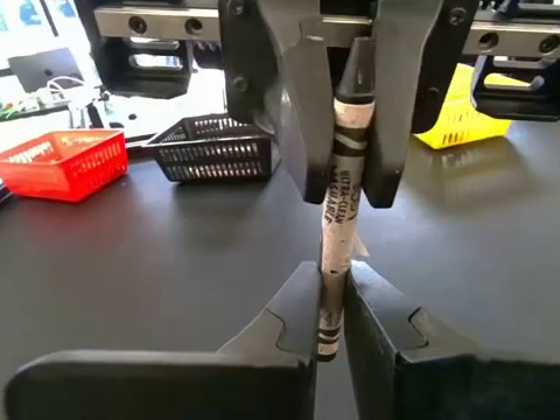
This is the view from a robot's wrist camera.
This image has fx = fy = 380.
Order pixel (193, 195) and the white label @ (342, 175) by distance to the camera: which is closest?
white label @ (342, 175)
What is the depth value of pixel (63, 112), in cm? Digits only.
173.9
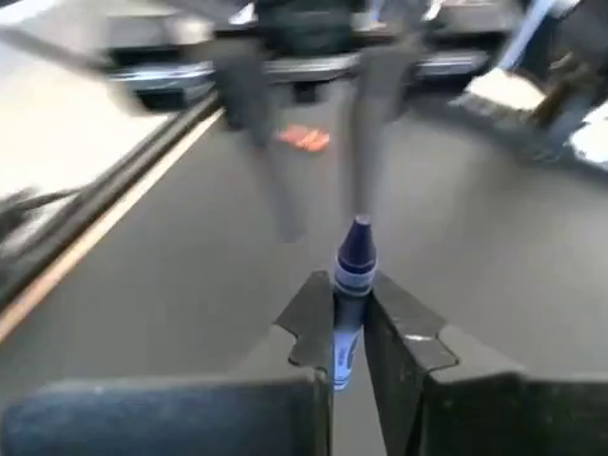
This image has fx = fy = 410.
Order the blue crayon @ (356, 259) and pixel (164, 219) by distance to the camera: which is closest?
blue crayon @ (356, 259)
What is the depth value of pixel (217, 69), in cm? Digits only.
16.1
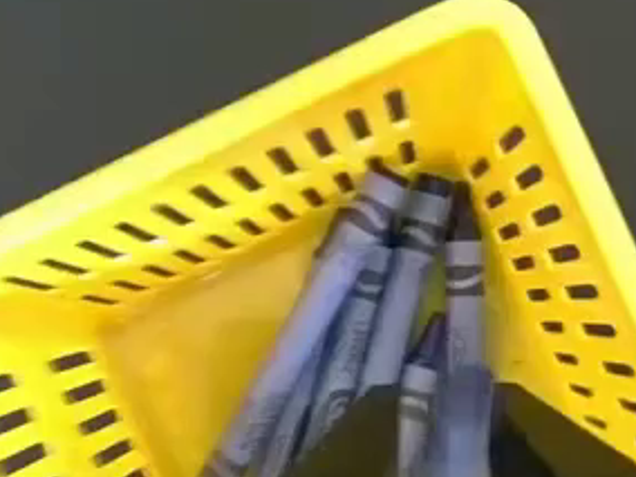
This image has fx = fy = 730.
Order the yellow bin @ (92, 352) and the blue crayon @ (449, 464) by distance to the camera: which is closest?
blue crayon
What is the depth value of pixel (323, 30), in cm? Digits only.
17.2
